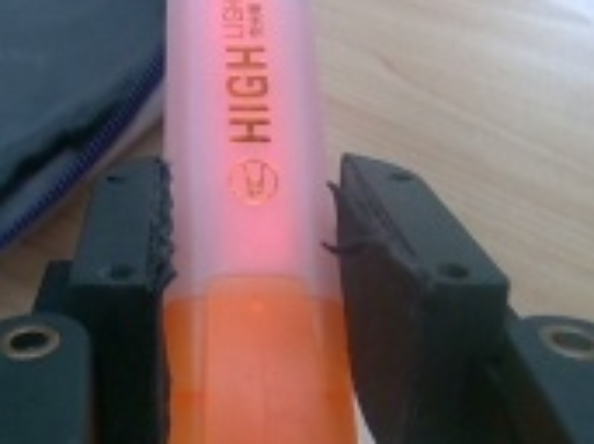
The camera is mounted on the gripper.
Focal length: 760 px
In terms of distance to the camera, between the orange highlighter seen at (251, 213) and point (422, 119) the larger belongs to point (422, 119).
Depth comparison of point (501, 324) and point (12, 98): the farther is point (12, 98).
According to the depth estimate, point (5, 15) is 234 mm from the camera.
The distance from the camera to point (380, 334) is 84 mm.
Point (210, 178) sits 91 mm from the camera.
